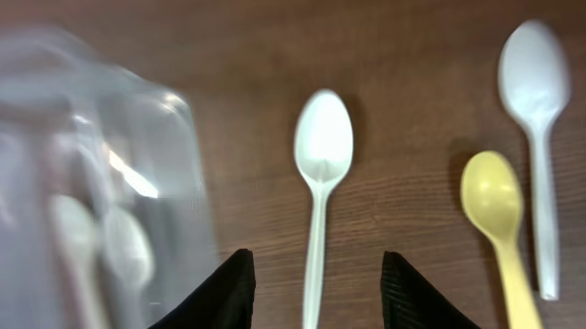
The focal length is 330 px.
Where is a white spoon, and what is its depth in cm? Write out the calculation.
Pixel: (533, 70)
Edges: (528, 21), (554, 300)
Apparent size = √((554 − 528)² + (300 − 21)²) = 280 px
Real size ≈ 17.3 cm
Distance = focal length × real size / apparent size = 330 × 17.3 / 280 = 20.4 cm
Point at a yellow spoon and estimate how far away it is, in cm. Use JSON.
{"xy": [490, 190], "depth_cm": 19.6}
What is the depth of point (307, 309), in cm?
22.5
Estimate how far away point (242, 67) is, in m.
0.226
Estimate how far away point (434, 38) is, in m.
0.210
